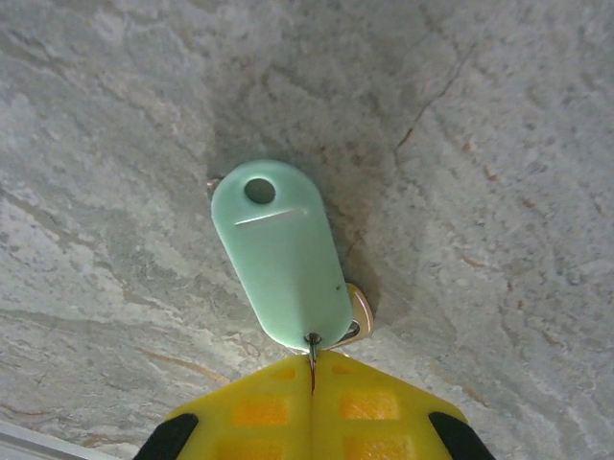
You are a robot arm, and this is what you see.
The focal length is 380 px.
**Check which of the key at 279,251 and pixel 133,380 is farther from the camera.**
pixel 133,380

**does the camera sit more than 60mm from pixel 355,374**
yes

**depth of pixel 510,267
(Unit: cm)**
8.3

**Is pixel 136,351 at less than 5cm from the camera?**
no

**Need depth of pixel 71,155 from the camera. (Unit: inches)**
2.9

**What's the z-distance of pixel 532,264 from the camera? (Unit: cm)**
8.3

